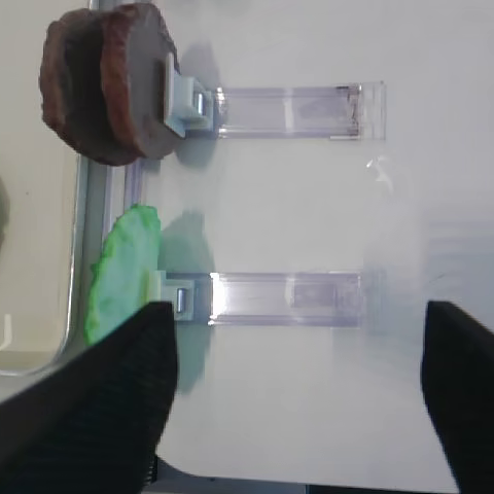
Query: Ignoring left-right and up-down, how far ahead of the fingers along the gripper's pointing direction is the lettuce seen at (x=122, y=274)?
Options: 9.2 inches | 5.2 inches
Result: 5.2 inches
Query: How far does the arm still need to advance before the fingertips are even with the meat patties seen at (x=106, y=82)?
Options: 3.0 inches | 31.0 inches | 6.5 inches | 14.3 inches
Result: 6.5 inches
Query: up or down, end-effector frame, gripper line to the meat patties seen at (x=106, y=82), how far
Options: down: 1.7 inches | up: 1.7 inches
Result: up: 1.7 inches
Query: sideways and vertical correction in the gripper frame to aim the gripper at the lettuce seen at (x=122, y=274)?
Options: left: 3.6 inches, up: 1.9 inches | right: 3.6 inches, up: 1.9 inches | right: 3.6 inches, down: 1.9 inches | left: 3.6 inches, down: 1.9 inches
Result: left: 3.6 inches, down: 1.9 inches
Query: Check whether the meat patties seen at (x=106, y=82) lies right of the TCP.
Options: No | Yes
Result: No
